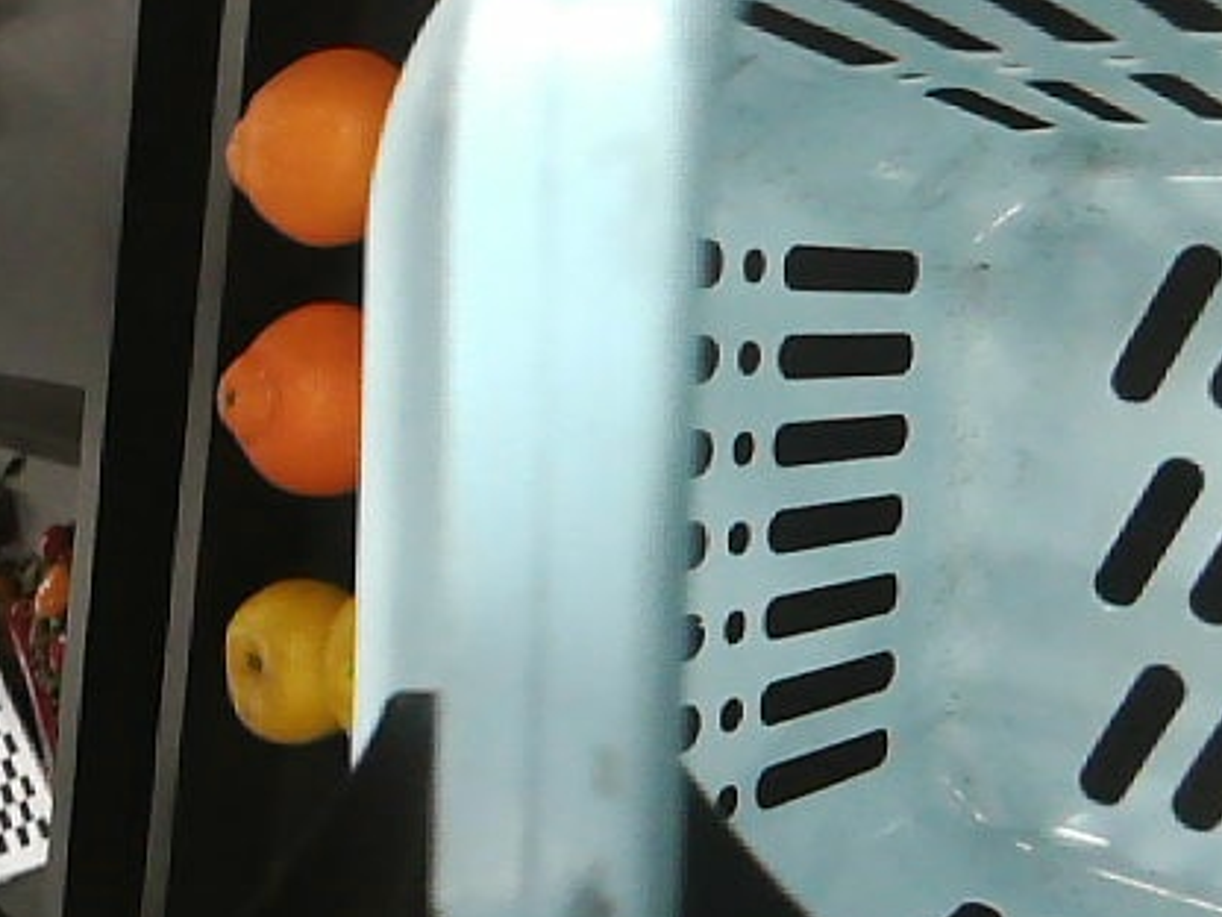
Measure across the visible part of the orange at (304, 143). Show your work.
True size ≈ 8.8 cm
Edge pixels: (285, 234), (325, 50)
Size in pixels = √((325 − 285)² + (234 − 50)²) = 188 px
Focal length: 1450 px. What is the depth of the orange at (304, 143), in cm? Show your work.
Distance from the camera = focal length × true size ÷ size in pixels = 1450 × 8.8 ÷ 188 = 67.9 cm
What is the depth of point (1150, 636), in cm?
28.6
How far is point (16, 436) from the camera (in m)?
1.002
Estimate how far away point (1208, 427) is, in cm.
27.7
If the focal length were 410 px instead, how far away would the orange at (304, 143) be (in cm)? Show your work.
Distance from the camera = focal length × true size ÷ size in pixels = 410 × 8.8 ÷ 188 = 19.2 cm
